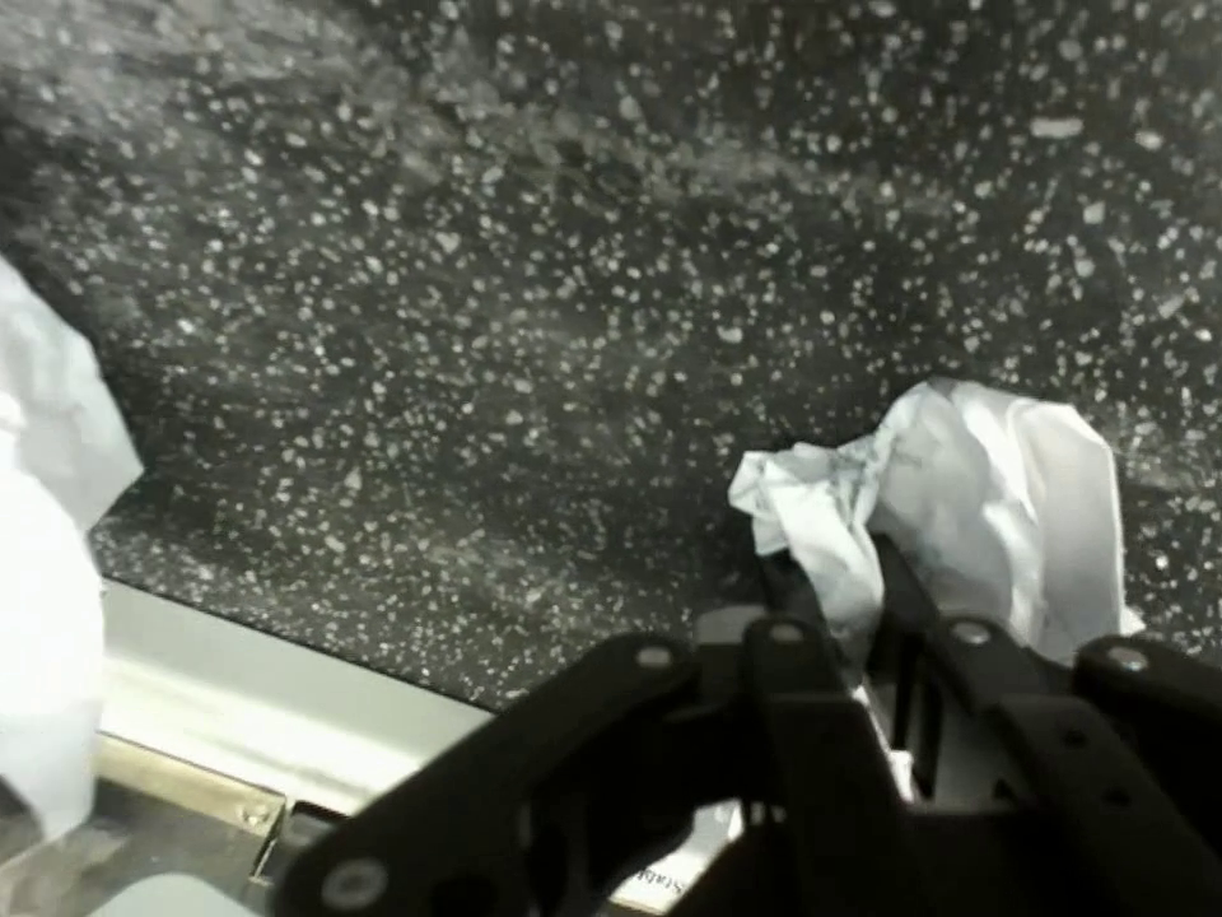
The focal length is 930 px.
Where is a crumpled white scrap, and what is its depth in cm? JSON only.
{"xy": [1007, 496], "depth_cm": 14.9}
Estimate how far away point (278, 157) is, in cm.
15.5
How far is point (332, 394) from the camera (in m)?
0.182
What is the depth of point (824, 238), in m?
0.150
